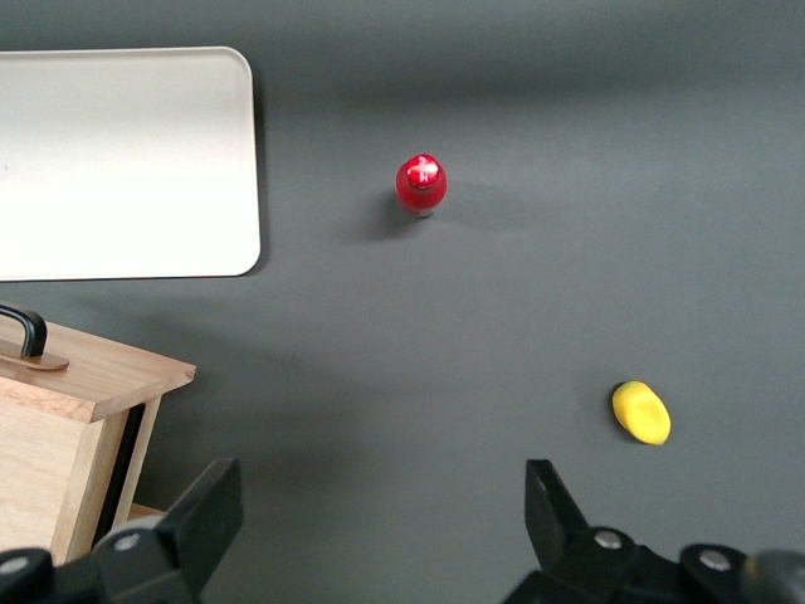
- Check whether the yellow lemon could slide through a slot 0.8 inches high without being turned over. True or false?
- False.
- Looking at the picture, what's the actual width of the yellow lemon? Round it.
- About 2 inches.
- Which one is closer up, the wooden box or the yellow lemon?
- The wooden box.
